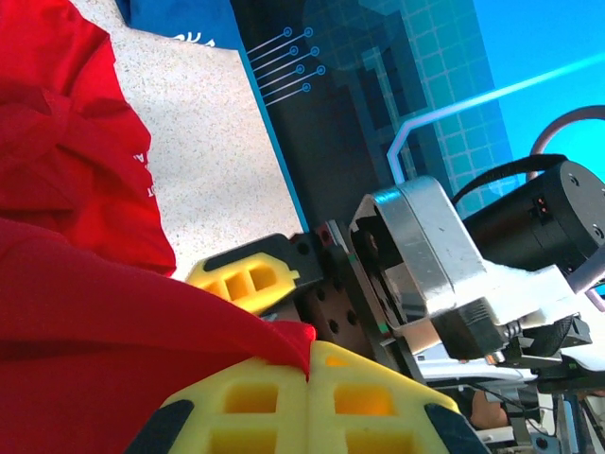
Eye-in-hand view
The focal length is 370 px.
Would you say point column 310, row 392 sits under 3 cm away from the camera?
no
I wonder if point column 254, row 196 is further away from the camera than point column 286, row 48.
no
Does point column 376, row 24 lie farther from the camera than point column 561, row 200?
yes
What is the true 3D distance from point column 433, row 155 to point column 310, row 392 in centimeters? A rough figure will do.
~68 cm
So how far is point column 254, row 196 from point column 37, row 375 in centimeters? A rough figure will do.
53 cm or so.
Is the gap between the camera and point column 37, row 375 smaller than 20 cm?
yes
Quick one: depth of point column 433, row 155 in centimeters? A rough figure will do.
68 cm or so.
